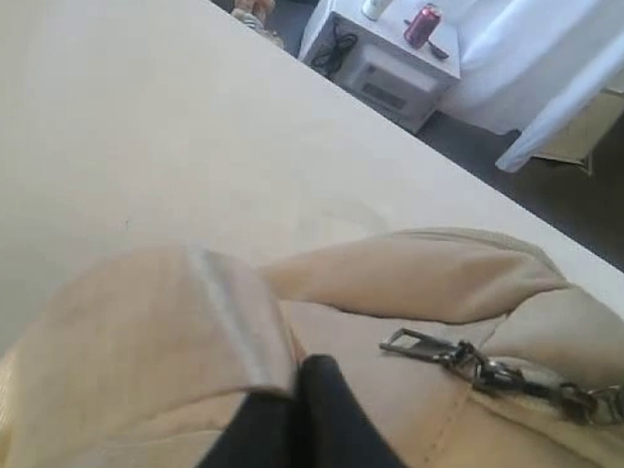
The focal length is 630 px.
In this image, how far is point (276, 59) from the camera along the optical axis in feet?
1.964

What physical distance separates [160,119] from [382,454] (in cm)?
43.2

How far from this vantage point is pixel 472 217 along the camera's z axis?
57.9 cm

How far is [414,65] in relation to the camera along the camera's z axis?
6.226 feet

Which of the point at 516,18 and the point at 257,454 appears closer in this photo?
the point at 257,454

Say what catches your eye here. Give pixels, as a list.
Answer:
- pale webbing strap (138,337)

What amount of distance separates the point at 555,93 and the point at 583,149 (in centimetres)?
55.2

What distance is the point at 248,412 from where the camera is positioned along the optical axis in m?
0.093

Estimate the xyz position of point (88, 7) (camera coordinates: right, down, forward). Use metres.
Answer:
(-0.188, -0.191, 0.526)

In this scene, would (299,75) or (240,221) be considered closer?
(240,221)

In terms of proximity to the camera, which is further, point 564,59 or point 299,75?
point 564,59

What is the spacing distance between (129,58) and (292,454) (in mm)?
475

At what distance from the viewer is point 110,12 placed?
1.754 ft

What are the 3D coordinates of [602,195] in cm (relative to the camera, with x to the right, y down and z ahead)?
(108.5, -14.3, 240.9)

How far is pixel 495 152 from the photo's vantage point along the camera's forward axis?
217.3 centimetres

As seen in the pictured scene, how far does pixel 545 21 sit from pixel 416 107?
16.85 inches

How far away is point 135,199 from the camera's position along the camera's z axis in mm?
419

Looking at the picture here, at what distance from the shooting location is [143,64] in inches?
20.06
